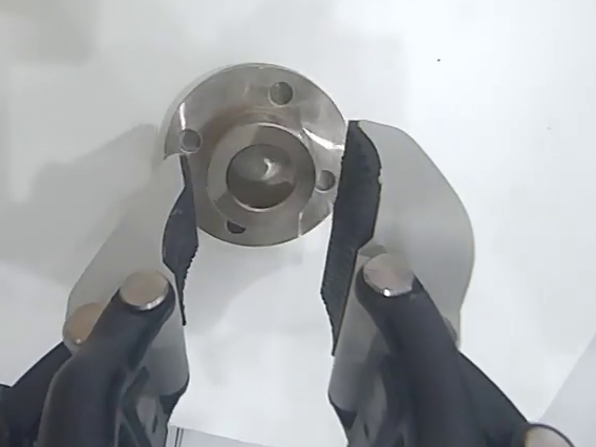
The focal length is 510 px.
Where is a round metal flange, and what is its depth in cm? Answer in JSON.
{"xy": [255, 125], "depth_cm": 13.7}
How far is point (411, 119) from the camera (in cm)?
15.9
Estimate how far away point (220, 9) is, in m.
0.146
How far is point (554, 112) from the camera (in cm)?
16.0
